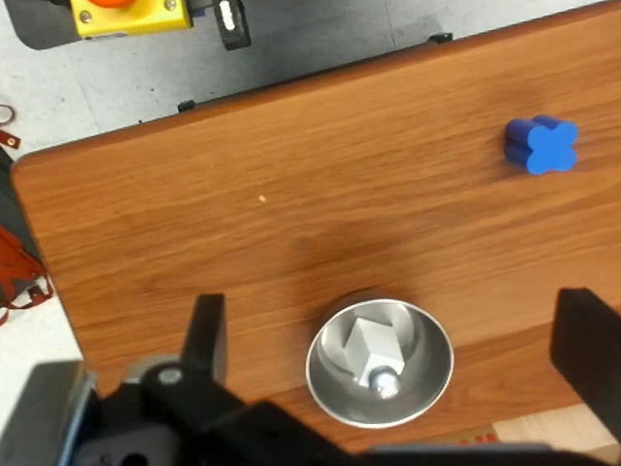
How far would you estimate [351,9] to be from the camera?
3.890 feet

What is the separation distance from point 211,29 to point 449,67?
79.9 cm

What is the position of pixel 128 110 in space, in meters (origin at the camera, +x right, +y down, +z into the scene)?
(-0.362, -0.243, 1.190)

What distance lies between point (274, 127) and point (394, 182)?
10.7cm

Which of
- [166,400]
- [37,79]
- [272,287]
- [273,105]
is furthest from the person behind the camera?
[37,79]

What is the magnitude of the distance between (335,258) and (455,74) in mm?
173

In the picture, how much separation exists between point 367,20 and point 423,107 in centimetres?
78.5

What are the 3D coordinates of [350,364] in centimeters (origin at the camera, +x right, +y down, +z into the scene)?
(3.3, 11.2, 51.0)

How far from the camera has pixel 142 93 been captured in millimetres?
1182

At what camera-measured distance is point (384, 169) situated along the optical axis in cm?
49.0

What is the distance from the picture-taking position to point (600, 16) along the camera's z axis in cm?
46.8

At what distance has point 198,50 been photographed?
1.170 meters

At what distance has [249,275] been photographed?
50.7 centimetres

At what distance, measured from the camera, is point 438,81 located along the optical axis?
0.472 metres

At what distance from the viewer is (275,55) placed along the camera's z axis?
1.196m

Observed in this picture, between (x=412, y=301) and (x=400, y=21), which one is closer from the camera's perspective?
(x=412, y=301)

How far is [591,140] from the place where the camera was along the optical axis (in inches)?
19.62

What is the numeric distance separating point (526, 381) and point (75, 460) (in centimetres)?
54.1

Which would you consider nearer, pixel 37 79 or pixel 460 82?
pixel 460 82

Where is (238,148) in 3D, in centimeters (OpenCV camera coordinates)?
(-5.7, -6.6, 47.3)

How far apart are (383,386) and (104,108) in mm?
931

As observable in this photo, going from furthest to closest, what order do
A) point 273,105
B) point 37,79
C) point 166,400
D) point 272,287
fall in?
point 37,79 > point 272,287 > point 273,105 > point 166,400

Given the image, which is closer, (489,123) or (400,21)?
(489,123)
